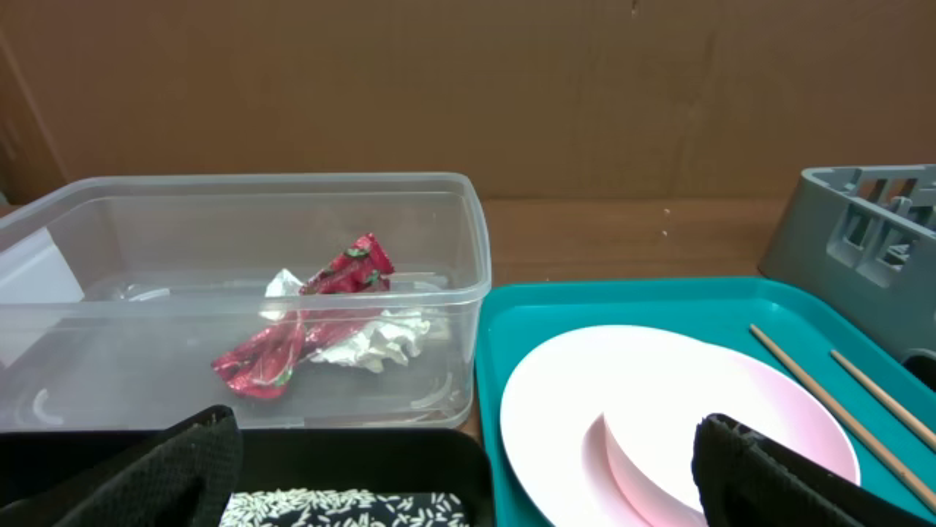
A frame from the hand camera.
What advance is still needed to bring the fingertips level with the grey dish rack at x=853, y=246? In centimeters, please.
28.2
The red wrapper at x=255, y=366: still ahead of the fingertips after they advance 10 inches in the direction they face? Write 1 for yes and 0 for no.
0
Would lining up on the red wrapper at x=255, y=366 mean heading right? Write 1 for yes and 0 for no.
0
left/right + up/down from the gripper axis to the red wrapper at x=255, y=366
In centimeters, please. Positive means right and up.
(-11.8, -9.4)
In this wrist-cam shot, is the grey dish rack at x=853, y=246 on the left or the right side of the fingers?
right
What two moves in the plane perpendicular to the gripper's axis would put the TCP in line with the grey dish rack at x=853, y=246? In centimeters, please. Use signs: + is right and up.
(31.4, -8.4)
